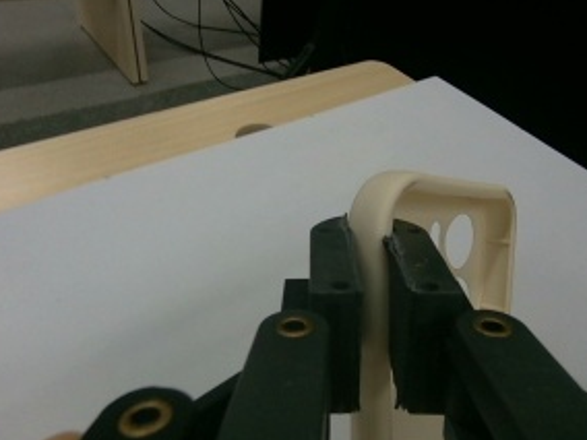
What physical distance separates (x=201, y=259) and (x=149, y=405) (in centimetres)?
25.4

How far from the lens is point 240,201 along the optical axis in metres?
0.353

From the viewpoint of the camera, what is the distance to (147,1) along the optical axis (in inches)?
84.41

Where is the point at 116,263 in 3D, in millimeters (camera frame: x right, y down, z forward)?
(-114, 28, 301)

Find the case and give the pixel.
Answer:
[449, 220]

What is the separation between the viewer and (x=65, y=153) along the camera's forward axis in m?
0.404

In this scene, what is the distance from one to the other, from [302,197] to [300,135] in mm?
85

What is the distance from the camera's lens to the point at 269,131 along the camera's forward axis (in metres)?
0.423

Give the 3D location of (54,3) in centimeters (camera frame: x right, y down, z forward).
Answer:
(-106.7, -97.5, 210.3)

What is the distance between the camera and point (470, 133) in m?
0.457

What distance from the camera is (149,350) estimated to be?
0.259 m

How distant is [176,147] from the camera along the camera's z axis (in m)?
0.425

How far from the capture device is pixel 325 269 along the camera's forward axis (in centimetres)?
8.6

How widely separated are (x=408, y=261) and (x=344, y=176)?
11.99 inches

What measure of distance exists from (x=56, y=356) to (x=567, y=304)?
0.333 metres

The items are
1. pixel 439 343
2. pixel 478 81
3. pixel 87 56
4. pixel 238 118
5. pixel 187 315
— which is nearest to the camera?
pixel 439 343

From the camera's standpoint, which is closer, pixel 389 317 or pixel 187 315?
pixel 389 317

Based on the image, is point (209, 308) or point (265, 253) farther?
point (265, 253)
